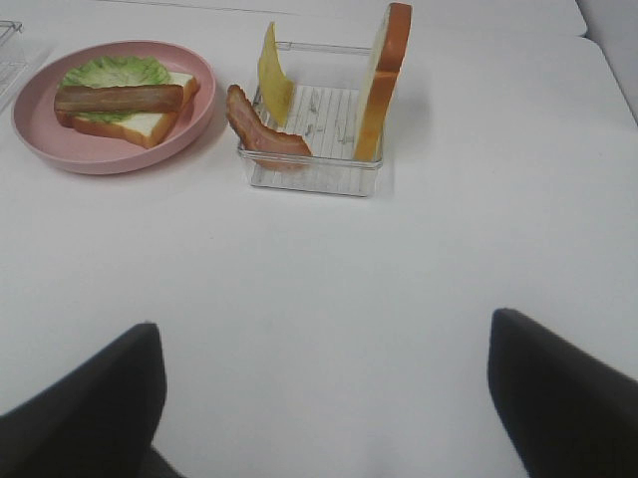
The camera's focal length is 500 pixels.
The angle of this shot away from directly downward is 38°.
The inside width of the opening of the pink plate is 19.7 cm.
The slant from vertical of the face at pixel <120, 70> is 88°.
